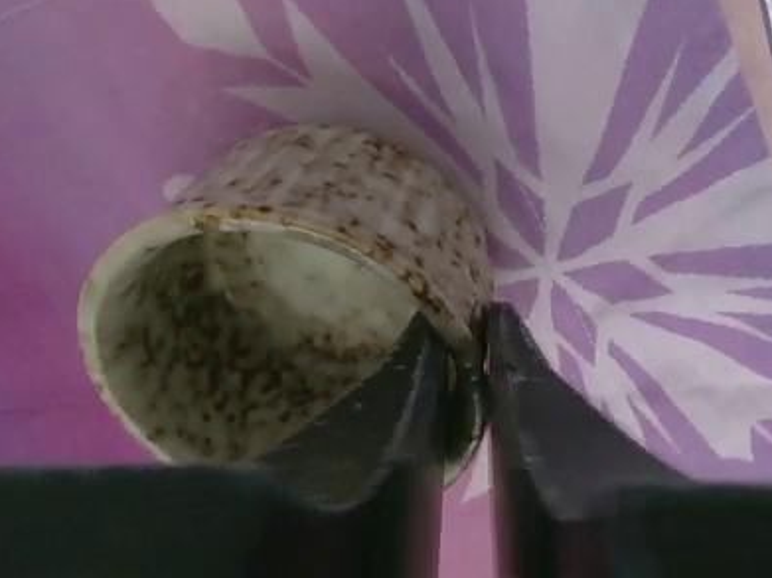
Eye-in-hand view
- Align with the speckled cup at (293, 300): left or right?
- left
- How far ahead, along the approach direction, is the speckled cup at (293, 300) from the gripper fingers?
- 0.007 m
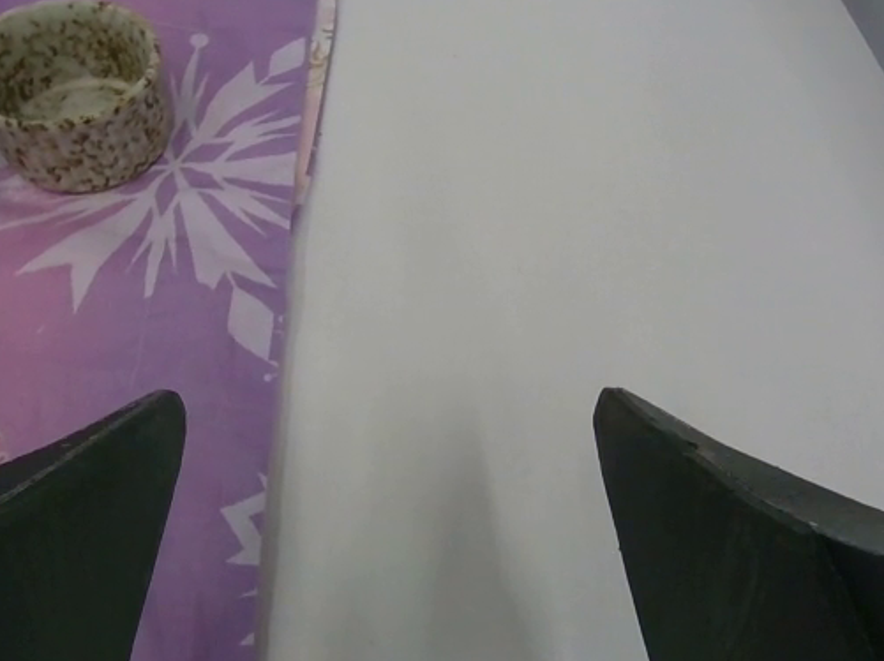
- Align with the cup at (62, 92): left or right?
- left
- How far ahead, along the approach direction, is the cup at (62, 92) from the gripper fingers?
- 0.176 m
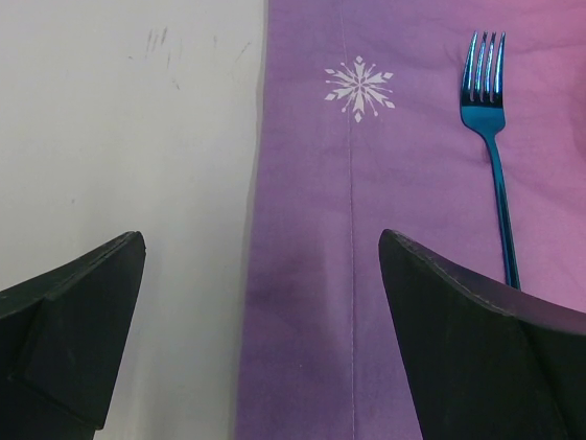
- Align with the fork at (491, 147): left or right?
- right
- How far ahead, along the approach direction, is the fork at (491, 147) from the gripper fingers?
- 0.076 m
